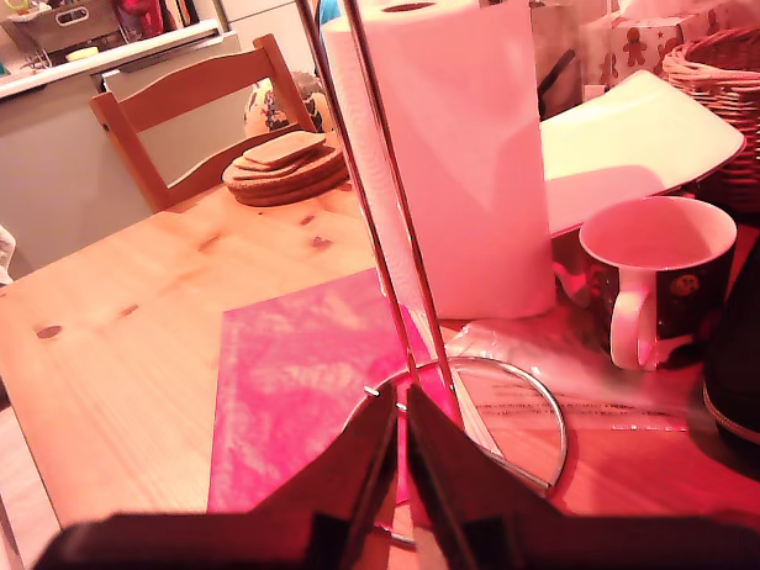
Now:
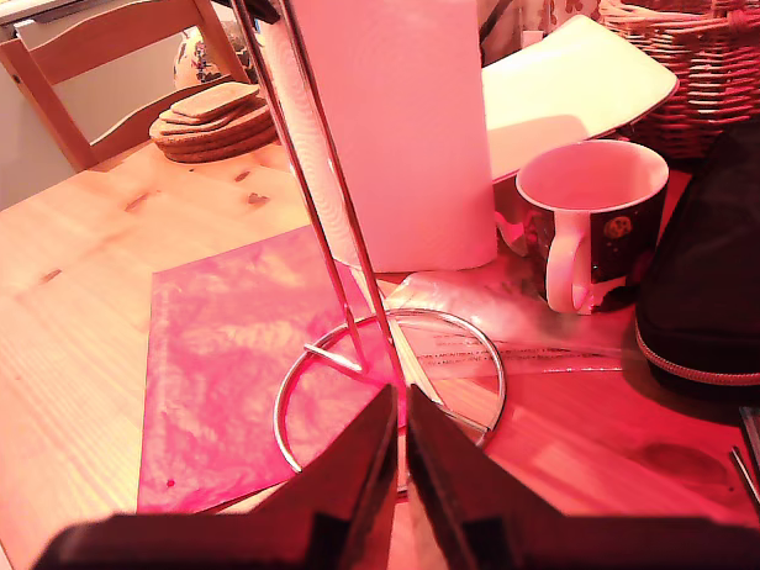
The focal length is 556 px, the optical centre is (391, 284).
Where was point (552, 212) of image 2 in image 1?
[616, 268]
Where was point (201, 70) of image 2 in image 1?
[270, 118]
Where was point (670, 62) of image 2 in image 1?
[736, 118]
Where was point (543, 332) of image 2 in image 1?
[606, 387]
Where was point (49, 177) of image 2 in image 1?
[125, 213]
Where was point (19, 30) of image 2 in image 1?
[106, 79]
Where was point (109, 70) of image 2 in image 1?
[184, 117]
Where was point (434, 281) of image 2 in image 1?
[494, 330]
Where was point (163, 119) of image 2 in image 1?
[236, 165]
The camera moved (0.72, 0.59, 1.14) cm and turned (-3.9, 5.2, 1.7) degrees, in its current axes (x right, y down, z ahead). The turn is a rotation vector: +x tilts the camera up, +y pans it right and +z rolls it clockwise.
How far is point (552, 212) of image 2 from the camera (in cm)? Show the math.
Same point in image 1: (616, 268)
Lens distortion: small
Without the rotation = (616, 268) rotated by (3.9, -5.2, -1.7) degrees = (559, 225)
Parallax in y = 225 − 212 = 13 px
Pixels from centre = 225 − 284 = -59 px
Depth = (focal length × move down − pixels from centre × move ahead) / parallax = (556 × 0.59 − (-59) × 1.14) / 13 = (328.04 − (-67.26)) / 13 = 395.3 / 13 = 30.4 cm
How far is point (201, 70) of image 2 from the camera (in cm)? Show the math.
Same point in image 1: (270, 118)
Lens distortion: small
Without the rotation = (270, 118) rotated by (3.9, -5.2, -1.7) degrees = (207, 76)
Parallax in x = 207 − 201 = 6 px, too small to triangulate
Estimated depth ≈ 122.6 cm
